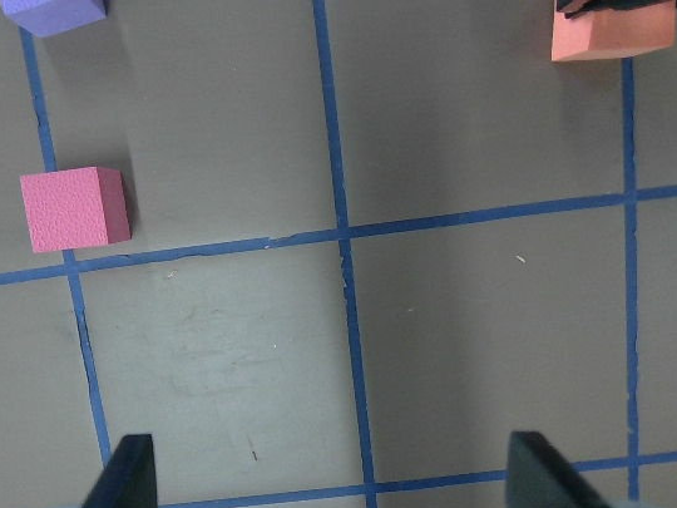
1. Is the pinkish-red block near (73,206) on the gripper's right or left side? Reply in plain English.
In the photo, the pinkish-red block near (73,206) is found to the left of the gripper.
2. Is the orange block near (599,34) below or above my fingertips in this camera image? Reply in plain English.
In the camera image, the orange block near (599,34) is above the fingertips.
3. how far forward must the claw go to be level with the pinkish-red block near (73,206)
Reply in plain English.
The approach depth from the fingertips to the pinkish-red block near (73,206) is about 29.7 cm.
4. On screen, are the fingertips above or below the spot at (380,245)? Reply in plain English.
In the picture, the fingertips are below the spot at (380,245).
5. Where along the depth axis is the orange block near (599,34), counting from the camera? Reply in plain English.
The depth of the orange block near (599,34) is 41.0 cm.
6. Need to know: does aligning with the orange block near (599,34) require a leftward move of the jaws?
No
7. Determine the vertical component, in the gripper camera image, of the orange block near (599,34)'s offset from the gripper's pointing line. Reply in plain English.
In the wrist camera image, the vertical offset of the orange block near (599,34) from the gripper's pointing line is 16.8 cm up.
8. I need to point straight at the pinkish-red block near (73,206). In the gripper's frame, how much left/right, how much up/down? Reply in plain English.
Aligning the claw with the pinkish-red block near (73,206) in the end effector's frame takes 18.1 cm left and 4.8 cm up.
